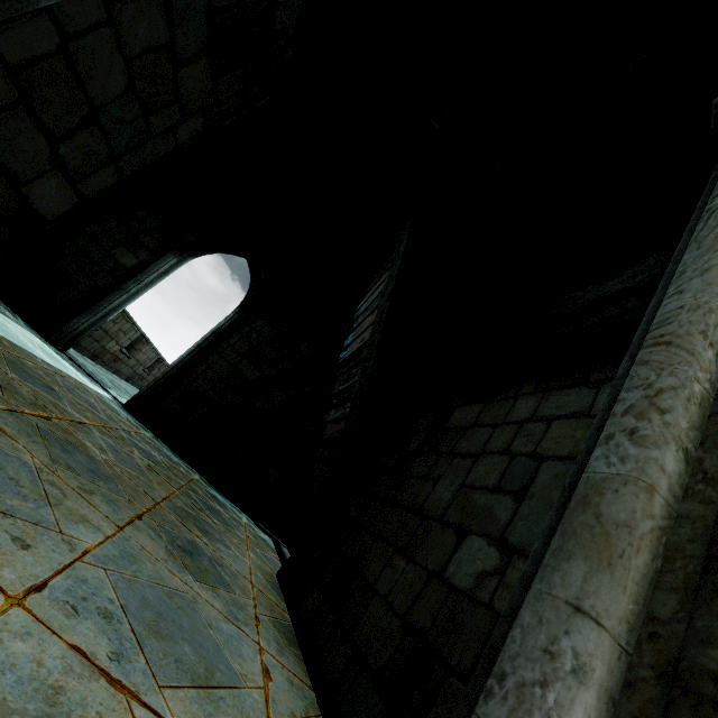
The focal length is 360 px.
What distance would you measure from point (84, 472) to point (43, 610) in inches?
66.4

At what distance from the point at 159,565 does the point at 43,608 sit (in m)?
1.11

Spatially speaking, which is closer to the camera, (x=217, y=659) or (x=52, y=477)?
(x=217, y=659)

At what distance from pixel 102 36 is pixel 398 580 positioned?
392cm

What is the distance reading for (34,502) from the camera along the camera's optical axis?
1.82 m

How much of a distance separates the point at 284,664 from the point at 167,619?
1.09 metres

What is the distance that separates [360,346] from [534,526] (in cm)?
531

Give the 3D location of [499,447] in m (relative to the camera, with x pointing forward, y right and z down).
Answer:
(2.85, 1.12, 0.70)

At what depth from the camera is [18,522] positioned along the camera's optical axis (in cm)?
159

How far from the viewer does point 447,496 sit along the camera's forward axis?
292 centimetres

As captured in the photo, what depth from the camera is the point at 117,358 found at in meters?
11.9

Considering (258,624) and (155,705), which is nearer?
(155,705)

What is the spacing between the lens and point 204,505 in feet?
16.6

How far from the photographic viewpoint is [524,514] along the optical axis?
2139 millimetres

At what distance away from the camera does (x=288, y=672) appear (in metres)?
2.40

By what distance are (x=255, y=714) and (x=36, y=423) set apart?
2.58 meters

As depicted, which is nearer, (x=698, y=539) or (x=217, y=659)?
(x=698, y=539)

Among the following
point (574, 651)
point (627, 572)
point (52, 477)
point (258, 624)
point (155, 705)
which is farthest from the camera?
point (258, 624)

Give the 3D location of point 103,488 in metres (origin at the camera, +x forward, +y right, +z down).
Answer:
(2.70, -1.92, 0.97)

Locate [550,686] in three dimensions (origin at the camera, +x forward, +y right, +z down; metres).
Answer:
(0.58, 0.31, 0.53)

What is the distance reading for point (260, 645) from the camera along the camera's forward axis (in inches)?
95.6

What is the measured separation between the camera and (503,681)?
0.64 metres

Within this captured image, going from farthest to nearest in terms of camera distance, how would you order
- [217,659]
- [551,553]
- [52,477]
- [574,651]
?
[52,477], [217,659], [551,553], [574,651]
